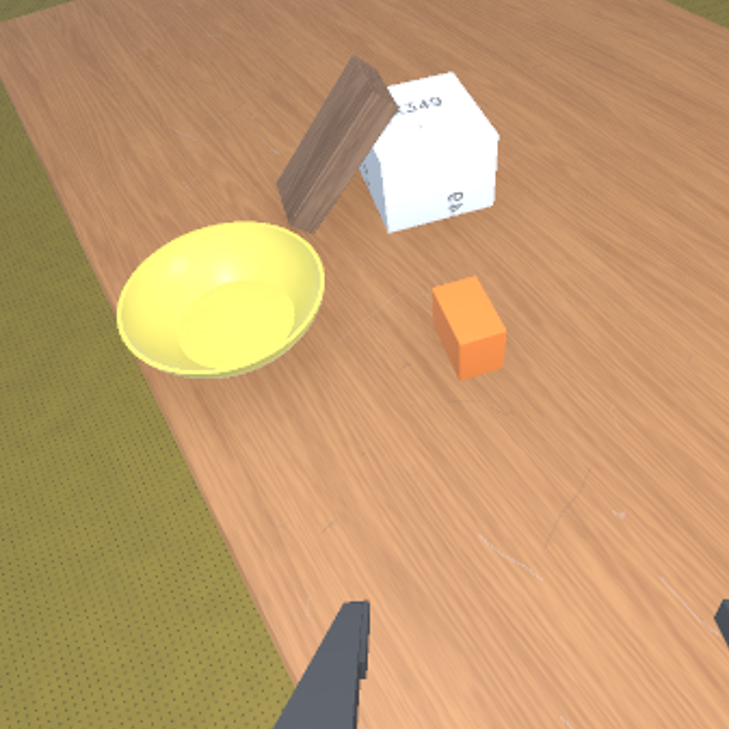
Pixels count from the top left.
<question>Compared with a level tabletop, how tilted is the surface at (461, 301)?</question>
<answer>0 degrees</answer>
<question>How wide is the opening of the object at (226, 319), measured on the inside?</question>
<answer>4.1 inches</answer>
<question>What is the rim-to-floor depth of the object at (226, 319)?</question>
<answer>1.0 inches</answer>
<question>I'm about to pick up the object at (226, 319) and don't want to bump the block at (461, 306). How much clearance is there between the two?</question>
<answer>2.2 inches</answer>
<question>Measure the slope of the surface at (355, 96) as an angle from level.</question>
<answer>48 degrees</answer>
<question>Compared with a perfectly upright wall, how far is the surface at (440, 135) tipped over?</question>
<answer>90 degrees</answer>
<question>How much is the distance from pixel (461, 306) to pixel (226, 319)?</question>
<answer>5.3 inches</answer>
